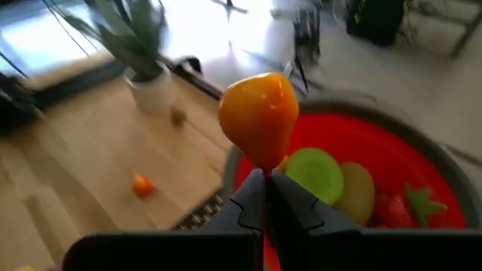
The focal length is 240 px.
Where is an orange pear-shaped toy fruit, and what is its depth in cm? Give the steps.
Pixel: (259, 120)
Edge pixels: (235, 144), (293, 87)
Apparent size = √((293 - 235)² + (144 - 87)²) = 81 px
Physical size ≈ 2.8 cm
Distance = focal length · physical size / apparent size = 240 · 2.8 / 81 = 8.3 cm
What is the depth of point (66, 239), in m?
0.370
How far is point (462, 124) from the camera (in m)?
1.674
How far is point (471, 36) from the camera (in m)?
2.191
